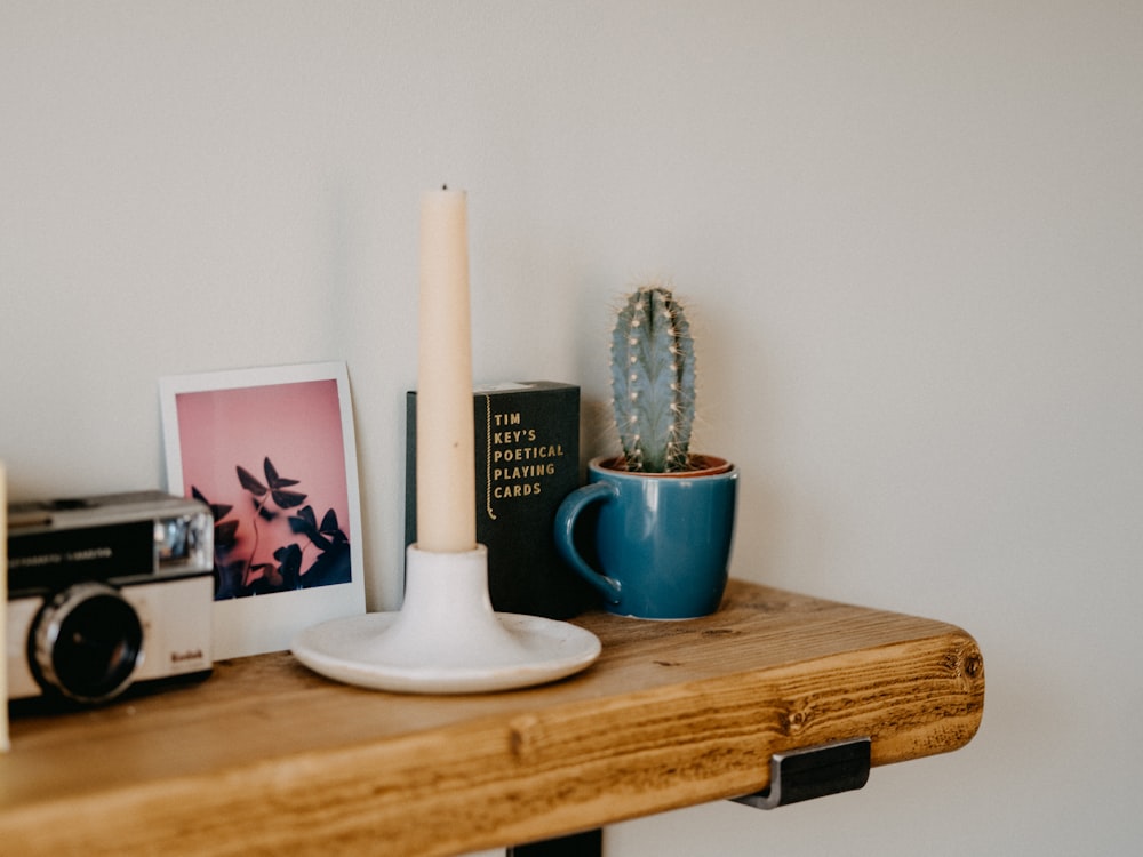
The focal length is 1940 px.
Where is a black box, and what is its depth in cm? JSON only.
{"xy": [519, 493], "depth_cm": 77.9}
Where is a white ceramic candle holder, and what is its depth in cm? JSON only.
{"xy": [445, 637], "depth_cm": 69.6}
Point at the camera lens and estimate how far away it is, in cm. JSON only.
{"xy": [88, 642], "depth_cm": 65.5}
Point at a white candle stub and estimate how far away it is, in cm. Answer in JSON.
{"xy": [445, 382], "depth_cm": 69.9}
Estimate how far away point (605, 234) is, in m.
0.833
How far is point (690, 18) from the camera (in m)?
0.850
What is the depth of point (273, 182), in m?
0.738
